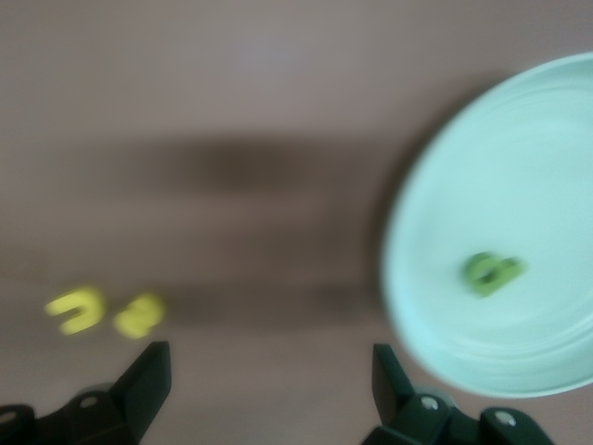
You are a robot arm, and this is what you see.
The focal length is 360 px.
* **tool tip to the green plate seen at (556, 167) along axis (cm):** 4.6
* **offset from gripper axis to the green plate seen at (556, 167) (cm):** right: 15.7 and up: 8.7
